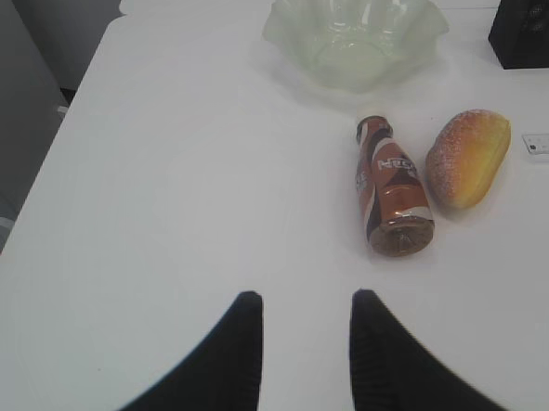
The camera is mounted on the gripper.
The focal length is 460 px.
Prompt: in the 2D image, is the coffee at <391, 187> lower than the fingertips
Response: No.

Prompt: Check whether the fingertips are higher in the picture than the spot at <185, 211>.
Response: No.

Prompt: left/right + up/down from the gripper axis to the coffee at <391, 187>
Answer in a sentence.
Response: Move the gripper 7.5 centimeters right and 5.1 centimeters down.

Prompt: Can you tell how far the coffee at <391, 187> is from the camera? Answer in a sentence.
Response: Its depth is about 38.7 centimeters.

